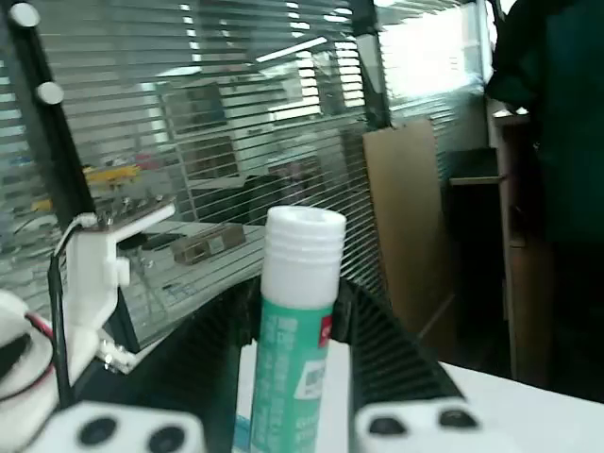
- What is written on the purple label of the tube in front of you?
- The label is mostly green, not purple.
- I want to know how far the white-capped glue stick seen at 300,312 is from the camera. Reply in plain English.
- Roughly 0.117 m.
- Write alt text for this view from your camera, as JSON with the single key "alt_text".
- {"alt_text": "A green tube with a white cap between dark gripper fingers, with window blinds and a cluttered room behind it"}
- Looking at this photo, what's the depth of the spot at 209,14? Reply in plain English.
- The depth is 0.890 m.
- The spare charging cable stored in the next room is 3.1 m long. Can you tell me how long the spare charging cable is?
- 3.1 m.
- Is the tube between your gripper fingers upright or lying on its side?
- Upright.
